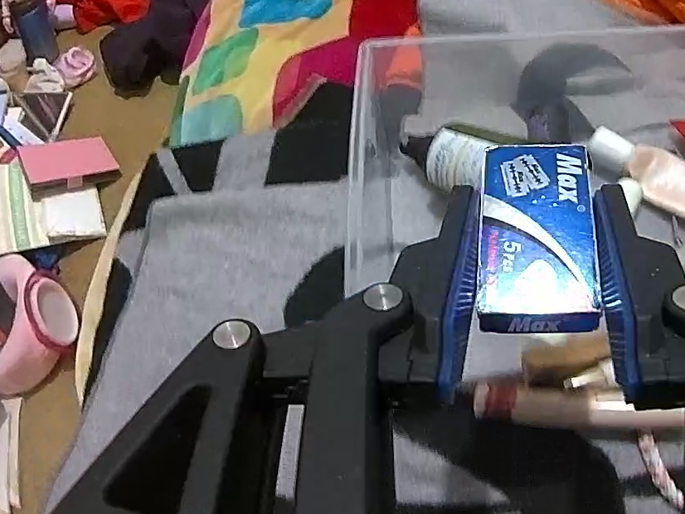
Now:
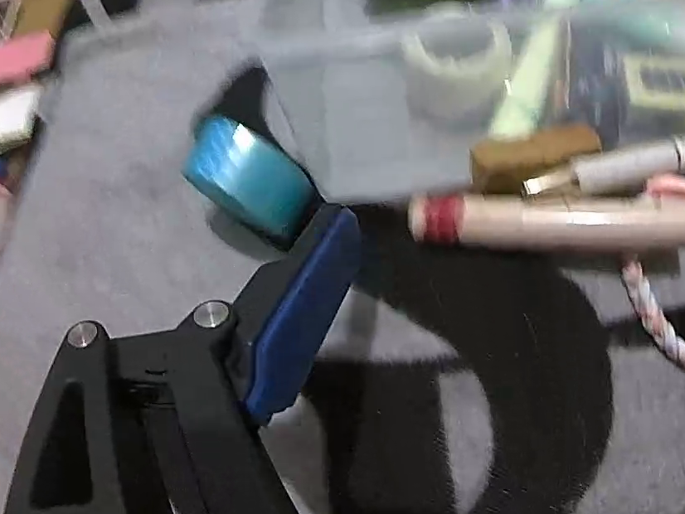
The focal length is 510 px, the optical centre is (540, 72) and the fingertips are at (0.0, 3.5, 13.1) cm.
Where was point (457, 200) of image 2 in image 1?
[510, 389]
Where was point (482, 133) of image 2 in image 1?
[530, 339]
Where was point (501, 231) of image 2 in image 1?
[543, 414]
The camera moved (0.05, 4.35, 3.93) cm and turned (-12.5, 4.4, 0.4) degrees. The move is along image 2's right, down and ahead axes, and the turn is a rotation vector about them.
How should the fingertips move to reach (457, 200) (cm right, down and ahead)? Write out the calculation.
Same point in image 1: (510, 389)
Lens distortion: too large to triangulate
Depth ≈ 14.5 cm
Right of the camera = (x - centre x) * depth / focal length = (457 - 540) * 14.5 / 510 = -2.4 cm
Down from the camera = (y - centre y) * depth / focal length = (200 - 72) * 14.5 / 510 = 3.6 cm
From the fingertips = (right, down, depth) - fingertips = (-2.4, 3.6, 14.5) - (0.0, 3.5, 13.1) = (-2.4, 0.1, 1.4) cm
Between the fingers? maybe
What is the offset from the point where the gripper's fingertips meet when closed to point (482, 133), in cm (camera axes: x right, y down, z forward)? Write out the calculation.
Same point in image 1: (530, 339)
Lens distortion: too large to triangulate
Depth ≈ 14.8 cm
Right of the camera = (x - centre x) * depth / focal length = (482 - 540) * 14.8 / 510 = -1.7 cm
Down from the camera = (y - centre y) * depth / focal length = (133 - 72) * 14.8 / 510 = 1.8 cm
From the fingertips = (right, down, depth) - fingertips = (-1.7, 1.8, 14.8) - (0.0, 3.5, 13.1) = (-1.7, -1.7, 1.7) cm
Between the fingers? no
